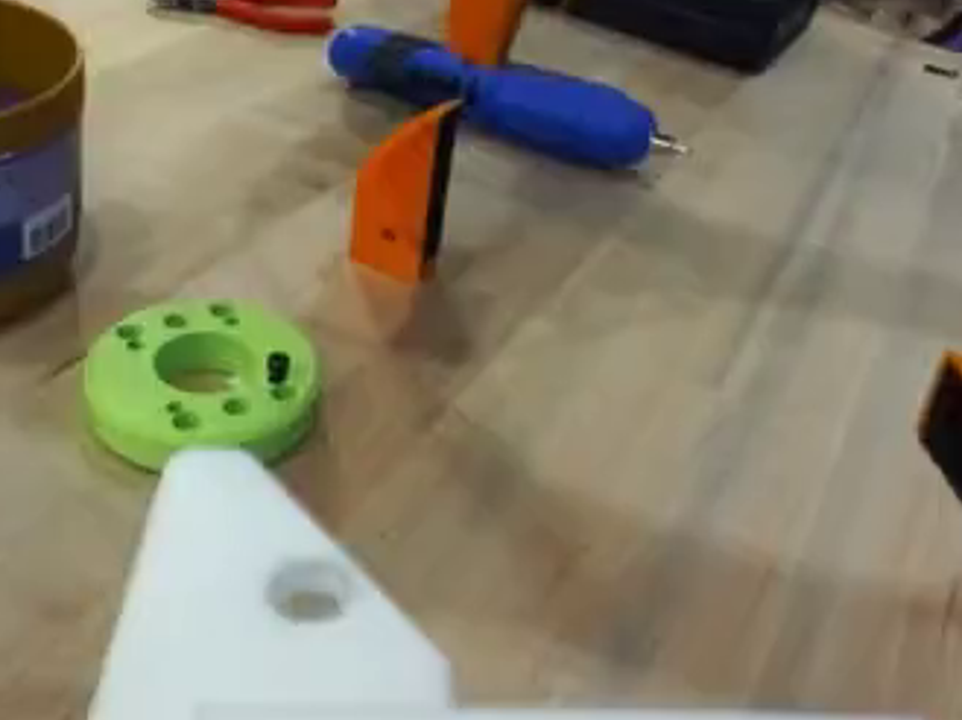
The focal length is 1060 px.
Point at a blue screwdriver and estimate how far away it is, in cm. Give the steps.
Position in the image: (562, 115)
Opposite edges: (328, 58), (683, 147)
Apparent span = sqrt((683 - 328)**2 + (147 - 58)**2) = 366 px
True span ~ 22.6 cm
Distance = focal length * true span / apparent span = 1060 * 22.6 / 366 = 65.5 cm
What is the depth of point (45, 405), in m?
0.407
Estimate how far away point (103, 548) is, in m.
0.355
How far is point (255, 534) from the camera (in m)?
0.140
